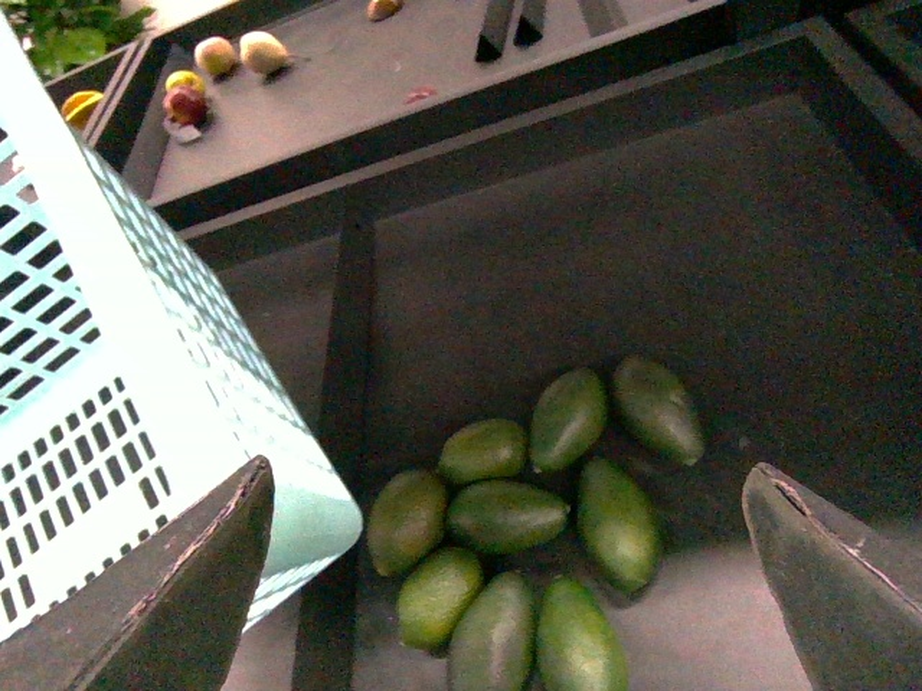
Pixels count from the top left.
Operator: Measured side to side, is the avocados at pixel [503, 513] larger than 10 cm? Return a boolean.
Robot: false
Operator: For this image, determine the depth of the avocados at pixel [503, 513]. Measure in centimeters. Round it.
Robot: around 45 cm
